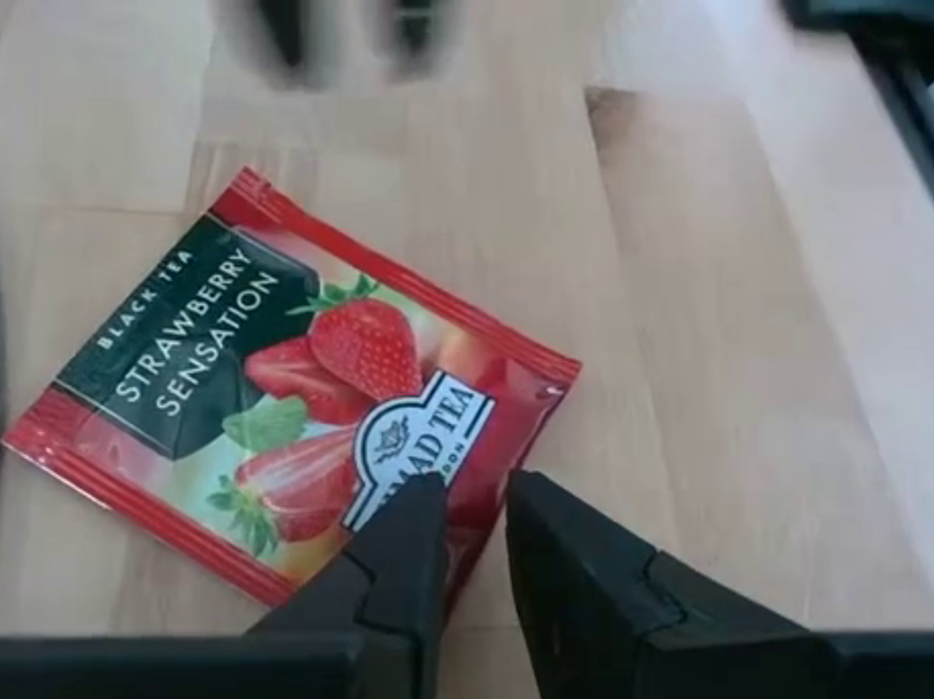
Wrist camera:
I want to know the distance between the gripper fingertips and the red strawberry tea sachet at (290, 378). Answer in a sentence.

The gap between the jaw tips and the red strawberry tea sachet at (290, 378) is about 3.6cm.

